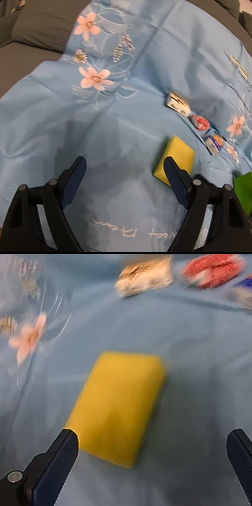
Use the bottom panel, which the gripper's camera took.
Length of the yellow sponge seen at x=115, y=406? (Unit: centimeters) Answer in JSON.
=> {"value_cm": 8.9}
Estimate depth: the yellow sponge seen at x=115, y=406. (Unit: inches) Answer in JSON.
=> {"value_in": 6.4}
